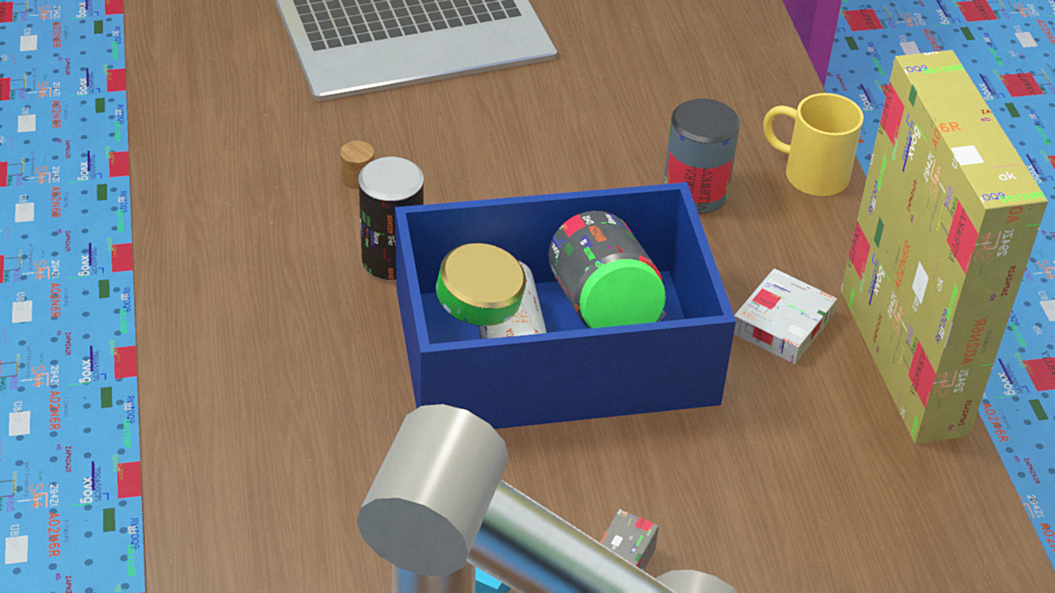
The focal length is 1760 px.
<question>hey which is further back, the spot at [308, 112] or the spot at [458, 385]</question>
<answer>The spot at [308, 112].</answer>
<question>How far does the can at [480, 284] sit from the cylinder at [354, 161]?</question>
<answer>0.30 m.</answer>
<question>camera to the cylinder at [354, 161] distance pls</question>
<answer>1.93 m.</answer>
